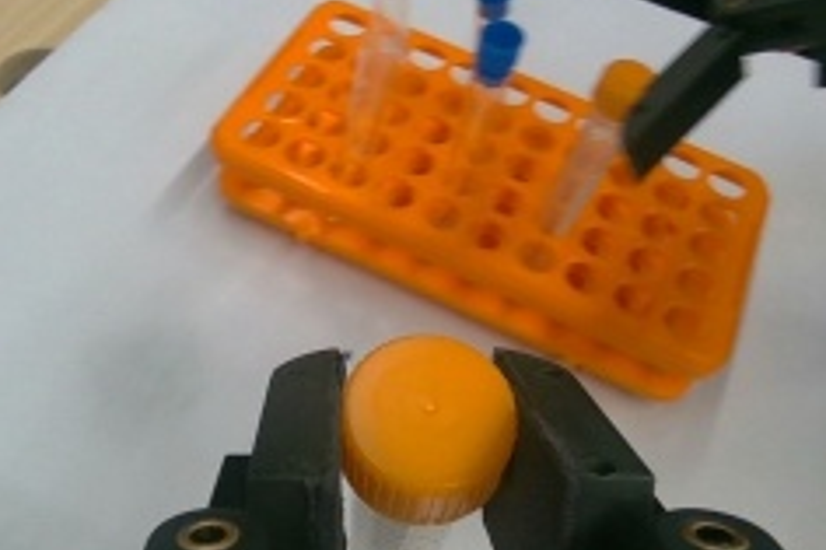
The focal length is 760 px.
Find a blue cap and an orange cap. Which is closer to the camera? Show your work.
Blue cap: at (498, 54), depth ≈ 26.4 cm
Orange cap: at (425, 404), depth ≈ 9.0 cm
Depths: 9.0 < 26.4
Closer to the camera: orange cap
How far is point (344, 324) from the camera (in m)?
0.354
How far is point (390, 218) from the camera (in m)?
0.325
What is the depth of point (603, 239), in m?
0.338
